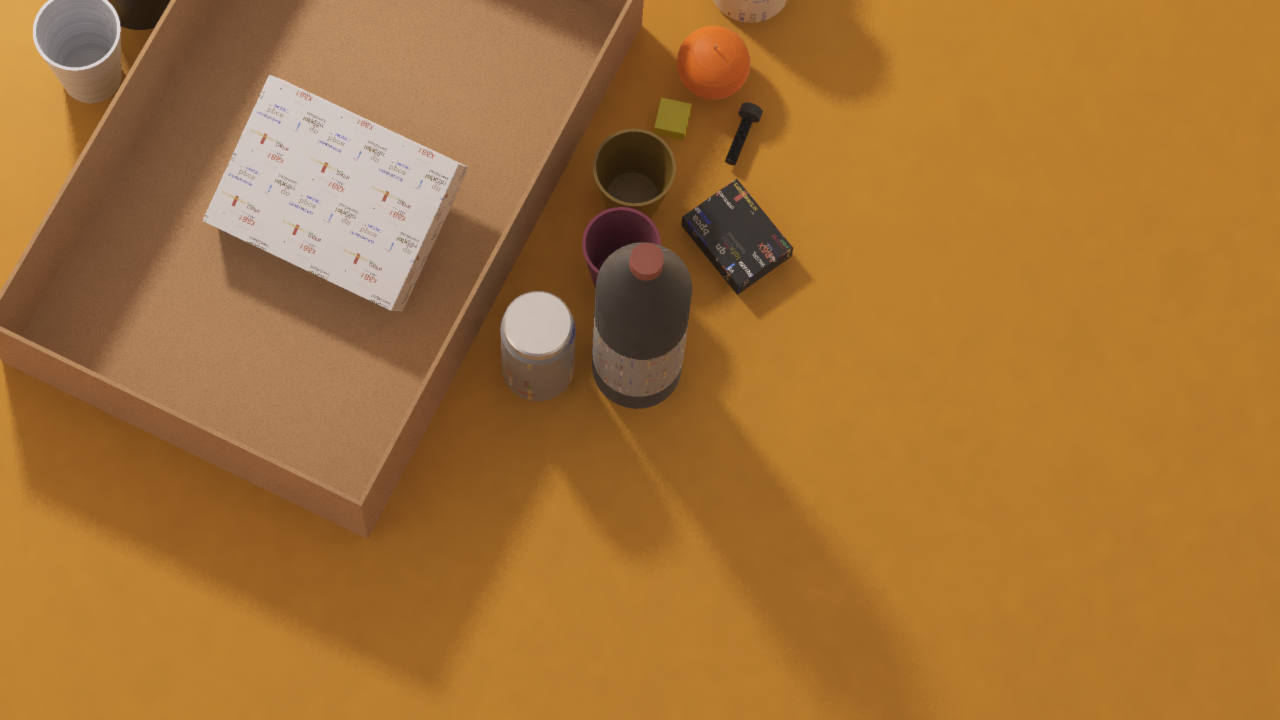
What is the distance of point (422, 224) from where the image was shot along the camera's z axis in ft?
10.299

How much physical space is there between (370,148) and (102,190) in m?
0.282

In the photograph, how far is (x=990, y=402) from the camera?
3.190 m

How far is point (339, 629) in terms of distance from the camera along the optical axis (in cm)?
310.1

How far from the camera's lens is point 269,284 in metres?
3.202

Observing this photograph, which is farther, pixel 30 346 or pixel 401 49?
pixel 401 49

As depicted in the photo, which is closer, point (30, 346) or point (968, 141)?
point (30, 346)

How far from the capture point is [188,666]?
3086 mm

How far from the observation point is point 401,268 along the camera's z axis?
10.308ft

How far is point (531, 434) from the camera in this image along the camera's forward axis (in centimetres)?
316.6

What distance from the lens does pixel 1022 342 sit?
126.37 inches

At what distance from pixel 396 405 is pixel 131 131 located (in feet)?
1.254

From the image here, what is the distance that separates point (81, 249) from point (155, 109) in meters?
0.163

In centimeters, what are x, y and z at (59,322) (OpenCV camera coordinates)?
(-56.7, -3.7, 318.4)

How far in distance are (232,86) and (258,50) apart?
46mm

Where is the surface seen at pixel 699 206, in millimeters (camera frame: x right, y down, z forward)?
(59, -151, 3215)
